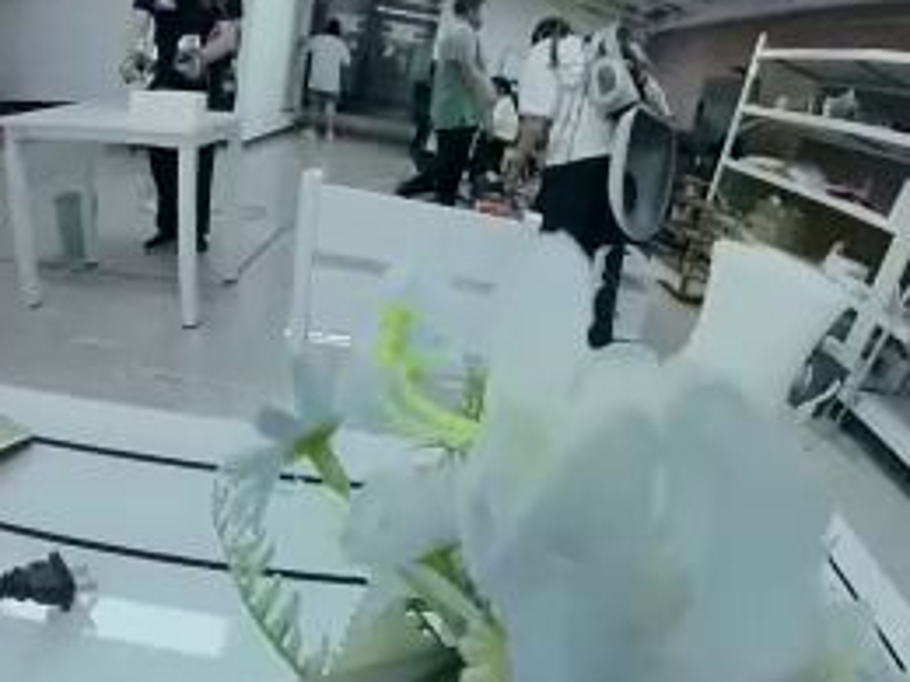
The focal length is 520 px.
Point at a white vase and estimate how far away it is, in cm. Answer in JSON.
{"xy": [771, 302], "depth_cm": 18.9}
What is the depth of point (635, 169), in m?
1.784
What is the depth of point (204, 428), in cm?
32.2
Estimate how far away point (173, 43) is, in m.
1.855
